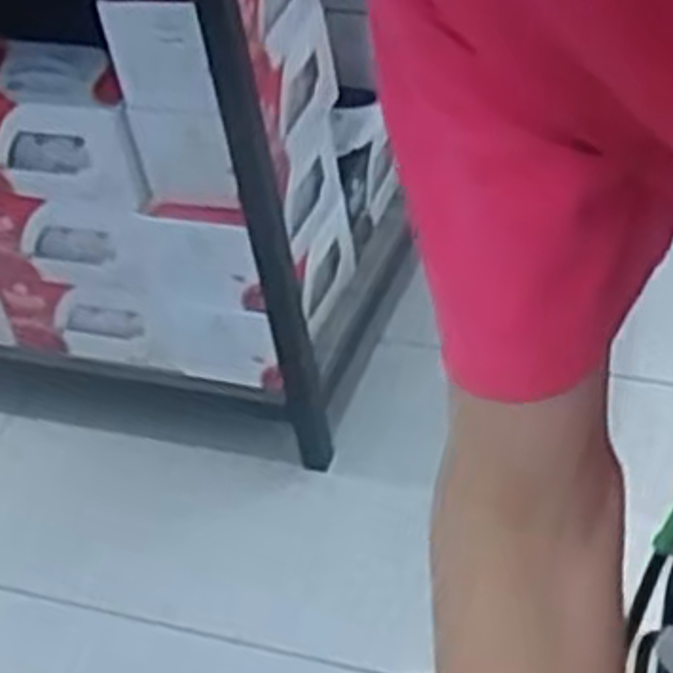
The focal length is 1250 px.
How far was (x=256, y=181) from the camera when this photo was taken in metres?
1.531

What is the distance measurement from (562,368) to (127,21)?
117.5 cm

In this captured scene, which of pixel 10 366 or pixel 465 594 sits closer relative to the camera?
pixel 465 594

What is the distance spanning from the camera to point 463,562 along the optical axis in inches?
18.36

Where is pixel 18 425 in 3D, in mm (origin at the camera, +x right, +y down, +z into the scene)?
(-510, 143, 2091)

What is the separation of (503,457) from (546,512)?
0.084 ft

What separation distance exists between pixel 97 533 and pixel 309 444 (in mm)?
360

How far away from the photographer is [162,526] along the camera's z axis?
75.48 inches

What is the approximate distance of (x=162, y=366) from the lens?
1.786m

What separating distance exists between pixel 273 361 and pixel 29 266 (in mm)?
365

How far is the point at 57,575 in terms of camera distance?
6.120 feet

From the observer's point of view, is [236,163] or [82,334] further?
[82,334]

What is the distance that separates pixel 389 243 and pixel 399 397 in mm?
245

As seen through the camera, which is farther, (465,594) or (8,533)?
(8,533)

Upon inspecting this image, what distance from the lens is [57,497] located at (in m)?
1.972

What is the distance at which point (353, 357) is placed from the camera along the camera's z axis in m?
1.948

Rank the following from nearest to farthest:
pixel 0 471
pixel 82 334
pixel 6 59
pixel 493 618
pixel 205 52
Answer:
pixel 493 618, pixel 205 52, pixel 6 59, pixel 82 334, pixel 0 471

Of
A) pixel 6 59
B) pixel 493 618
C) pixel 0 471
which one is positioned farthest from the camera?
pixel 0 471

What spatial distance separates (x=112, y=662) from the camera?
167.4 centimetres

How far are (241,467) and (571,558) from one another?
152.1 cm

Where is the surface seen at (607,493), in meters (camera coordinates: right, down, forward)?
(0.101, 0.059, 0.463)

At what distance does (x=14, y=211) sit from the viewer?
170.1 cm

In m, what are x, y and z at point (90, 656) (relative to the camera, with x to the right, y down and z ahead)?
(-0.320, 0.419, 1.694)
